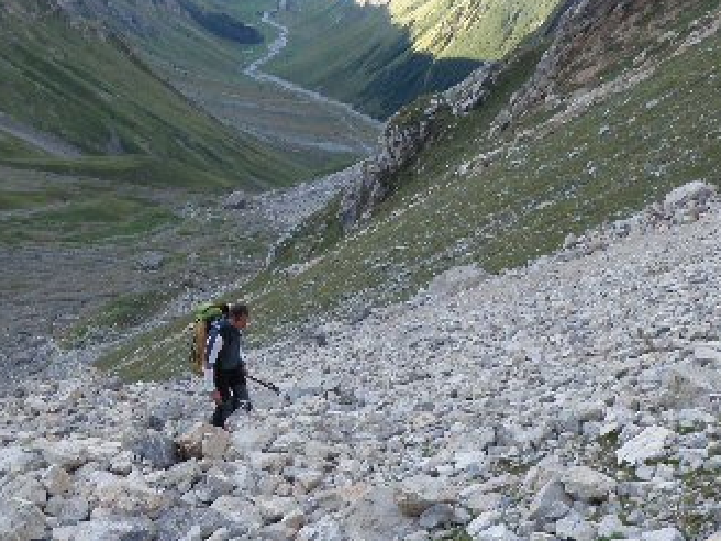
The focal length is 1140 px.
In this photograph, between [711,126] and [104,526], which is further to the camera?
[711,126]

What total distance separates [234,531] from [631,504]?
4.87m

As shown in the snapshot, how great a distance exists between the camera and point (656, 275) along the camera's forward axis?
27.5 metres

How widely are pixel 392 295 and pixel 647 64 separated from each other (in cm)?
2490

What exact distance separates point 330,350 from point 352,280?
10.0 meters

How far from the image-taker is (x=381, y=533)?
13.2m

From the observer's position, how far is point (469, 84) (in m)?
77.5

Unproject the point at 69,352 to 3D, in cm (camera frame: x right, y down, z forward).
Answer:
(-1764, 500, 6784)

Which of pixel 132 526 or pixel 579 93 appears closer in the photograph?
pixel 132 526

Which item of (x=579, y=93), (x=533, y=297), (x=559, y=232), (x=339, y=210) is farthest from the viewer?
(x=339, y=210)

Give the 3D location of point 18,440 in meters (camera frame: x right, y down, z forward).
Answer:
(-7.74, 3.86, 25.37)

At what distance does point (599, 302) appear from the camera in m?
26.9

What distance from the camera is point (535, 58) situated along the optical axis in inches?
2914

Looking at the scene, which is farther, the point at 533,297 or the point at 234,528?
the point at 533,297

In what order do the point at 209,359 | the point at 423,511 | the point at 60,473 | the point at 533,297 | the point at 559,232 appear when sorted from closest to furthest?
1. the point at 423,511
2. the point at 60,473
3. the point at 209,359
4. the point at 533,297
5. the point at 559,232

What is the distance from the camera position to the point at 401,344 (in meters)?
30.6

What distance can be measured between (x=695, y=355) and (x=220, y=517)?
728 centimetres

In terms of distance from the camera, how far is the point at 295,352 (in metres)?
35.9

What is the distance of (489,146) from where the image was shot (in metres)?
61.6

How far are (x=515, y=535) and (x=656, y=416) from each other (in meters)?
3.42

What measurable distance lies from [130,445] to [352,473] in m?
5.09

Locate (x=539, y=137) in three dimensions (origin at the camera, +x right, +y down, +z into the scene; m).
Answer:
(8.38, -6.30, 54.30)

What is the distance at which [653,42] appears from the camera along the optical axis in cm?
6127
